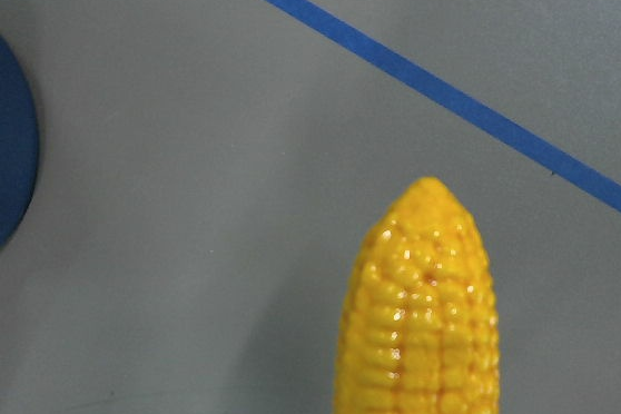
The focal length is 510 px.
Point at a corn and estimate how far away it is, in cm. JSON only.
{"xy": [416, 390], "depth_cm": 11.9}
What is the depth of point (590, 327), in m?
0.239
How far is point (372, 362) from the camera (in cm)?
12.2
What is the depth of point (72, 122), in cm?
26.9
